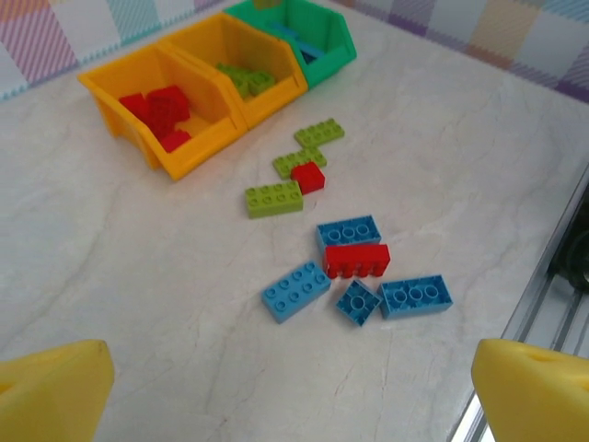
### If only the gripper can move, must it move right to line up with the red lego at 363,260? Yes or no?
yes

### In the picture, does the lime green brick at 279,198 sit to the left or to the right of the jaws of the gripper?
left

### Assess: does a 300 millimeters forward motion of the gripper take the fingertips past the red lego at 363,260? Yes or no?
yes

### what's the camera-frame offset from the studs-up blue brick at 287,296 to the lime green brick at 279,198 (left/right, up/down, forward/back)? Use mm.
10 to the left / 98 up / 64 forward

